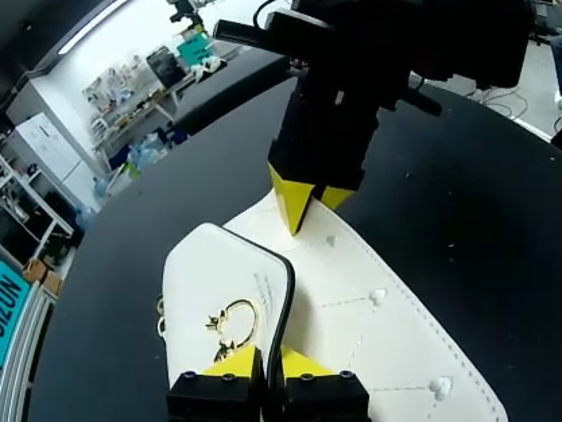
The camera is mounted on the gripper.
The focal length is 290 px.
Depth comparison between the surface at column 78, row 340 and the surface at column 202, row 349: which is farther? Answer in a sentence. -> Comparing the surface at column 78, row 340 with the surface at column 202, row 349, the object at greater depth is the surface at column 78, row 340.
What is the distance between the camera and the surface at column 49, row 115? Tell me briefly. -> The surface at column 49, row 115 sits 307.5cm from the camera.
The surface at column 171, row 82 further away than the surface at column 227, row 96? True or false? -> True
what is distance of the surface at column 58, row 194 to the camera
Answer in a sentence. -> The distance between the camera and the surface at column 58, row 194 comes out to 279.2cm.
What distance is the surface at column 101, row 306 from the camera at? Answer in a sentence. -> The surface at column 101, row 306 is at a depth of 30.3cm.
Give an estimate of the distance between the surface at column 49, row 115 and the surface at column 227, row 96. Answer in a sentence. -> The real-world distance between the surface at column 49, row 115 and the surface at column 227, row 96 is approximately 406.7cm.
